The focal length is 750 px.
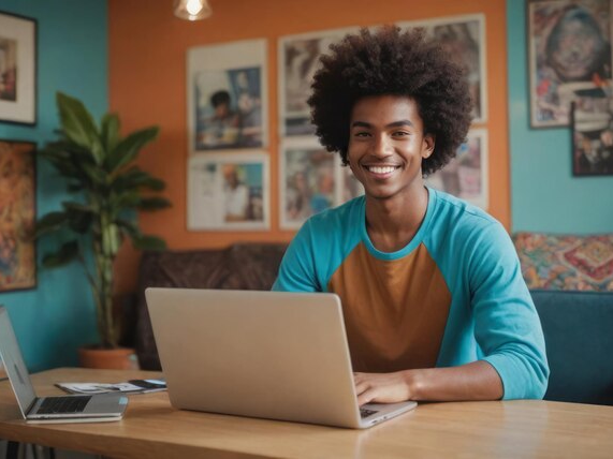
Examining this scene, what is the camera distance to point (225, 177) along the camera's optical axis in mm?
4437

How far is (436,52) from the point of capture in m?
1.98

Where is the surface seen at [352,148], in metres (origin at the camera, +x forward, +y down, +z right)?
(1.87, -0.20, 0.11)

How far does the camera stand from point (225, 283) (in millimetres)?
4121

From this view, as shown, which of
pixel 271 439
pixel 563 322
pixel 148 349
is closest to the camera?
pixel 271 439

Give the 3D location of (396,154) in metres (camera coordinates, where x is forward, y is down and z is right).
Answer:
(1.83, -0.18, 0.22)

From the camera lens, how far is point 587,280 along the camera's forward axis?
3328mm

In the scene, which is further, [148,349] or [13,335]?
[148,349]

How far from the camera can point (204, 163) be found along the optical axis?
4.49 meters

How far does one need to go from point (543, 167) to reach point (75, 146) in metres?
2.41

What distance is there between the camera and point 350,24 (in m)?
4.10

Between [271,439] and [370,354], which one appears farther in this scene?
[370,354]

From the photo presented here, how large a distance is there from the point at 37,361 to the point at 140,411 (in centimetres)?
301

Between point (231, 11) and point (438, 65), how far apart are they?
274cm

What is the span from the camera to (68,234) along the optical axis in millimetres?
4390

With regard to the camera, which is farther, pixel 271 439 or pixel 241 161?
pixel 241 161

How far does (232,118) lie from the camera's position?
174 inches

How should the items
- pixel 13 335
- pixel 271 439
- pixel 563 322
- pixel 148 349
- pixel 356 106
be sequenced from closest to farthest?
pixel 271 439
pixel 13 335
pixel 356 106
pixel 563 322
pixel 148 349

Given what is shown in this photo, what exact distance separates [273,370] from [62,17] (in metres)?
3.70

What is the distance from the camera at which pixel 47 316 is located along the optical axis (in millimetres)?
4264

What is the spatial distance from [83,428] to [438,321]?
83 cm

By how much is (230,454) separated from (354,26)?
3.29 metres

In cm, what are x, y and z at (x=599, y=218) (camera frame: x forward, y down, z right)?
(359, -5, 139)
